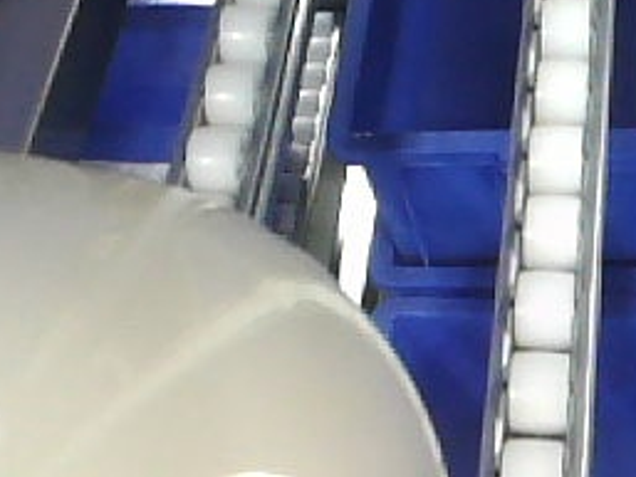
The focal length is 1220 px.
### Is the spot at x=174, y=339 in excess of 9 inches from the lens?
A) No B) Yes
A)

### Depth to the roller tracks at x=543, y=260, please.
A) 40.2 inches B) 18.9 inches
B)

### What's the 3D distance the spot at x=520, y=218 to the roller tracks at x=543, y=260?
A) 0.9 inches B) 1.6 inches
A)

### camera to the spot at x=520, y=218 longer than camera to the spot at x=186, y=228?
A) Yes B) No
A)

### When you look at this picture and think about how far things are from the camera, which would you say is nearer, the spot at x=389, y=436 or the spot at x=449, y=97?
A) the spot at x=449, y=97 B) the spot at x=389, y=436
B)

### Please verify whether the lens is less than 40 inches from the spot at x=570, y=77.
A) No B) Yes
B)

